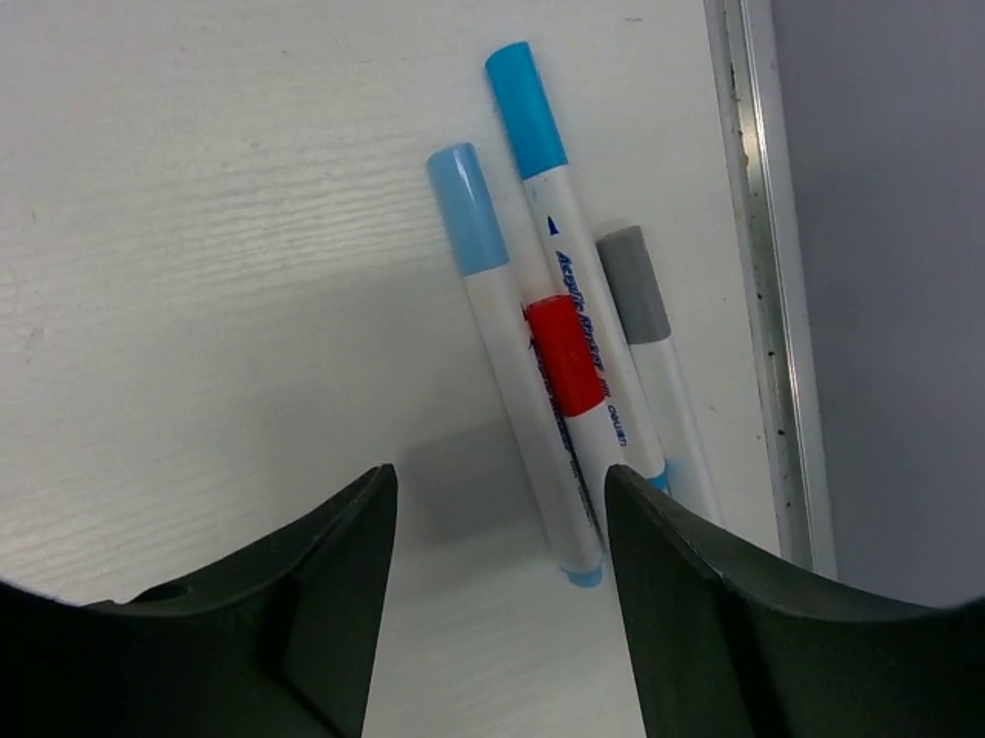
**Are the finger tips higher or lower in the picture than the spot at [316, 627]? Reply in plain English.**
In the picture, the finger tips appear higher than the spot at [316, 627].

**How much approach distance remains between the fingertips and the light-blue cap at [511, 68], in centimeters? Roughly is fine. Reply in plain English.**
Approximately 7 centimetres.

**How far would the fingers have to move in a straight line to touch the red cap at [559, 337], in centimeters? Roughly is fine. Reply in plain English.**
approx 3 centimetres

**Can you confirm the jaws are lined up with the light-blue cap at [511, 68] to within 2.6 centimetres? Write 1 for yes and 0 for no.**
0

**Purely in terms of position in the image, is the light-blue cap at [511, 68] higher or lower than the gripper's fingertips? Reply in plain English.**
The light-blue cap at [511, 68] is higher in the image.

